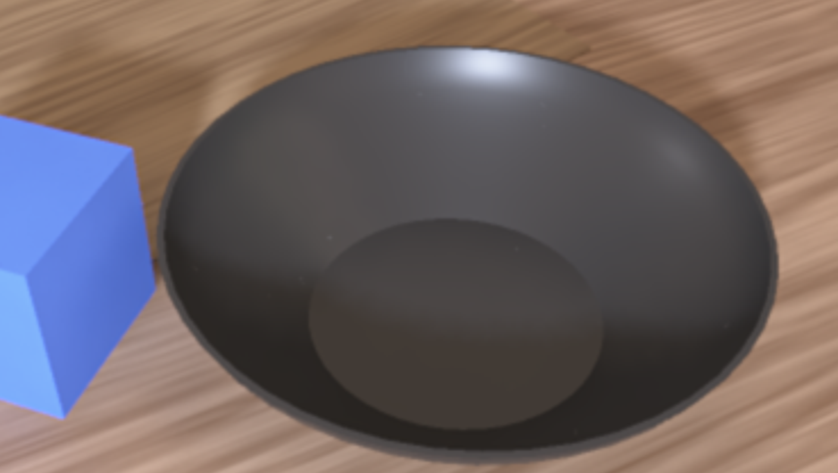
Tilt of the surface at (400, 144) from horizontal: 42 deg
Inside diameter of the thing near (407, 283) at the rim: 0.154 meters
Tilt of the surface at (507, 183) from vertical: 51 deg
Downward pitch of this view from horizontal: 42 deg
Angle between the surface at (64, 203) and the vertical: 89 deg
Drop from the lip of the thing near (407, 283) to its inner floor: 0.037 meters
